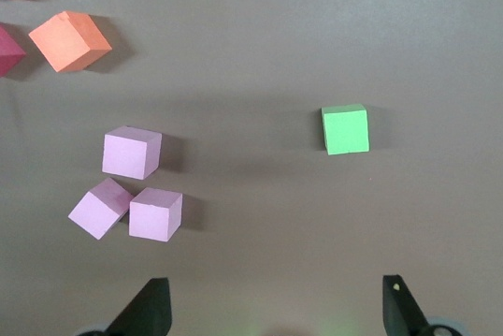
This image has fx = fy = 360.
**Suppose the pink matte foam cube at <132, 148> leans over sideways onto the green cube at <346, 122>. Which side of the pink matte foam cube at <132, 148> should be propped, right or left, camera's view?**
Right.

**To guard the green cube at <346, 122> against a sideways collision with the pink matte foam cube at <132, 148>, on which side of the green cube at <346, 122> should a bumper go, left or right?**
Left.

